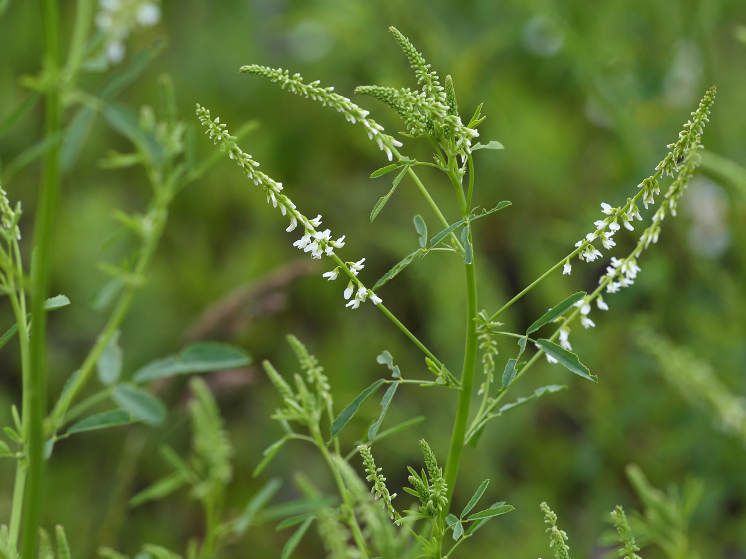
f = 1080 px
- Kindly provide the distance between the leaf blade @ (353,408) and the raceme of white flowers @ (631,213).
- Around 82 millimeters
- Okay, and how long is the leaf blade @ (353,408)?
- Around 19 millimeters
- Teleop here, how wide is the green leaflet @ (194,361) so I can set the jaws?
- Around 7 millimeters
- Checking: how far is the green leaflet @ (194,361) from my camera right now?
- Around 249 millimeters
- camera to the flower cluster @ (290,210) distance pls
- Around 257 millimeters
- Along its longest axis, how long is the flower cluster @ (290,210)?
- Around 63 millimeters
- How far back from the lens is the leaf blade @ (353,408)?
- Around 266 millimeters
